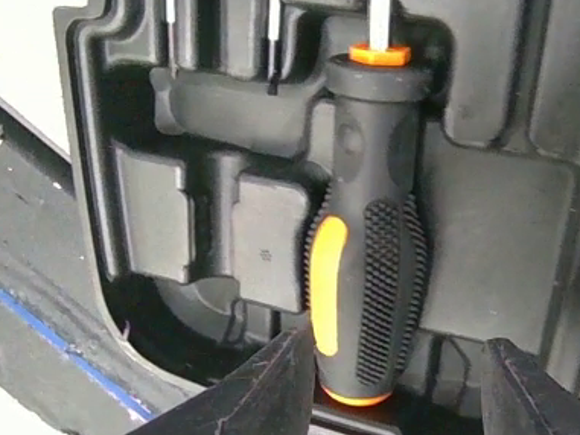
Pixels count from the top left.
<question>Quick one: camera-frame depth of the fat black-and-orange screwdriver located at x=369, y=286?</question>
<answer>0.165 m.</answer>
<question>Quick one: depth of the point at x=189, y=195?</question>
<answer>0.198 m.</answer>
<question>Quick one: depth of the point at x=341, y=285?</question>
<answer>0.167 m.</answer>
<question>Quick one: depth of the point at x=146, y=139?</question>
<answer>0.207 m.</answer>
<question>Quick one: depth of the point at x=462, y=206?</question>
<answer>0.167 m.</answer>
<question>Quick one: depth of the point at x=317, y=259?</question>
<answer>0.170 m.</answer>
